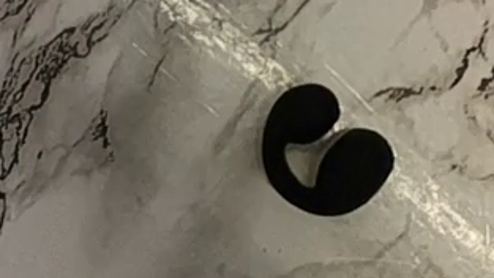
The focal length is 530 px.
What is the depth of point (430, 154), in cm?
11.0
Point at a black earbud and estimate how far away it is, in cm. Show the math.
Pixel: (357, 163)
Opposite edges: (270, 112), (368, 199)
Size in the image = sqrt((368 - 270)^2 + (199 - 112)^2) = 131 px
Actual size: about 2.6 cm
Distance = focal length * actual size / size in the image = 530 * 2.6 / 131 = 10.5 cm
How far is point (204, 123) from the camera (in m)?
0.110
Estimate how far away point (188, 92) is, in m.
0.111
